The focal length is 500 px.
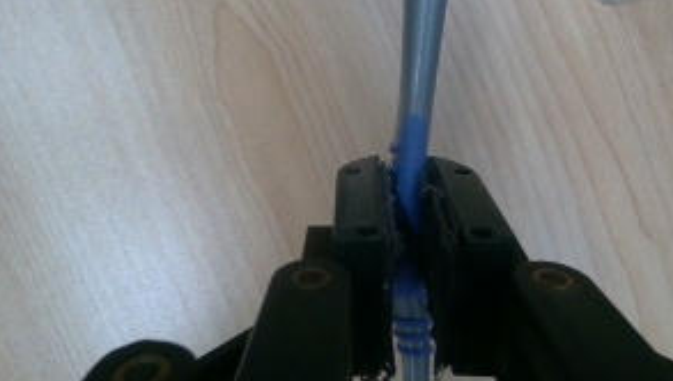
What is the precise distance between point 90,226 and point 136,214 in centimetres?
1.6

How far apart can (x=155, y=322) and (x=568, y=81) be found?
182mm

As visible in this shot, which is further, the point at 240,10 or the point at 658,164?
the point at 658,164

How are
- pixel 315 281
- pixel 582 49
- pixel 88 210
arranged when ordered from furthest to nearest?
pixel 582 49, pixel 88 210, pixel 315 281

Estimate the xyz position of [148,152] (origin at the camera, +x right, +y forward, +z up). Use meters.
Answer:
(-0.065, 0.176, 0.013)

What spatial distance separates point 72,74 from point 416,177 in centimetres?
14.0

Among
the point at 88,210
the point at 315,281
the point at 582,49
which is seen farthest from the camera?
the point at 582,49

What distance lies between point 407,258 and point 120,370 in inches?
1.91

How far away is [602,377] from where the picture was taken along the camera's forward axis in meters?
0.052

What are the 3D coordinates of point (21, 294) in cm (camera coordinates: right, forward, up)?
(-10.6, 17.2, -3.5)

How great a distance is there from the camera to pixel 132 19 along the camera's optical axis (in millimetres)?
173

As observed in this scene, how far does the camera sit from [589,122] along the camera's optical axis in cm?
19.9

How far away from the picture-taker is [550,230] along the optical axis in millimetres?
198

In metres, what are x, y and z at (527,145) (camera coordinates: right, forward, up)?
(0.076, 0.195, 0.018)

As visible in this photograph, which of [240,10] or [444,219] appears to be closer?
[444,219]

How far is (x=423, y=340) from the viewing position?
91 mm

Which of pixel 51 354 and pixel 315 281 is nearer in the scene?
pixel 315 281

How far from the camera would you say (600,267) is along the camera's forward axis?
0.662ft

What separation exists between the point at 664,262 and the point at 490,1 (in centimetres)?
13.2

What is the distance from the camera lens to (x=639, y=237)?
0.204 metres

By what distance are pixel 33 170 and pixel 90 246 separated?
0.032 m

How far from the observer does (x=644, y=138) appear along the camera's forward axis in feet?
0.664

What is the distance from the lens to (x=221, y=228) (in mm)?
180
